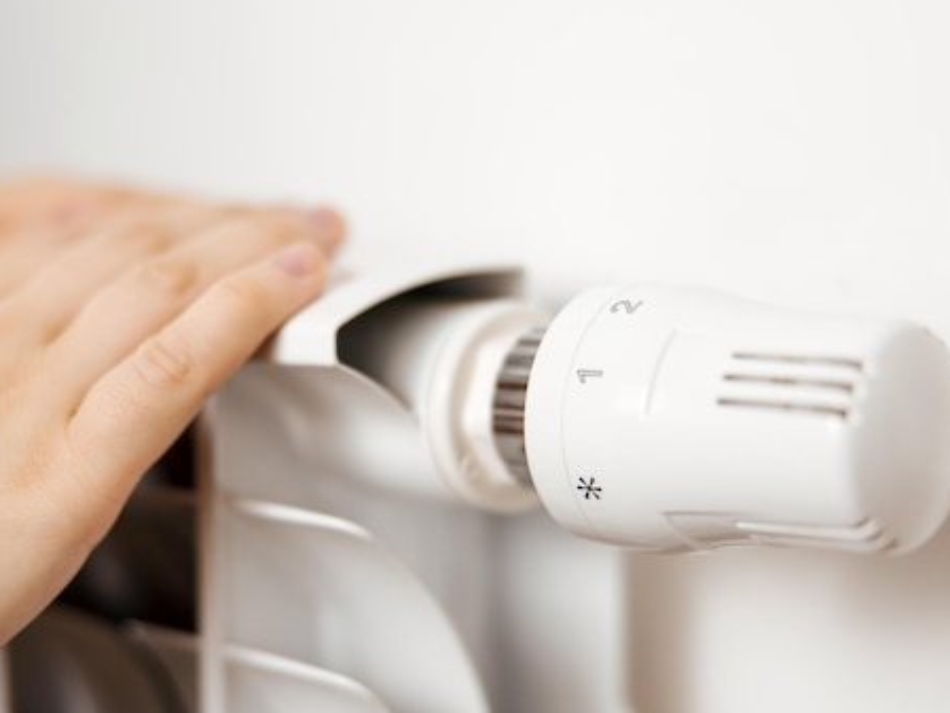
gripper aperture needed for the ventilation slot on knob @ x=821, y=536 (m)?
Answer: 0.003 m
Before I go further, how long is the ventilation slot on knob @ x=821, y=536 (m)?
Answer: 0.026 m
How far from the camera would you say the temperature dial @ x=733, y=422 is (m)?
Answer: 0.366 m
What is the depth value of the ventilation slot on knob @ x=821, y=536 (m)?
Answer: 0.369 m
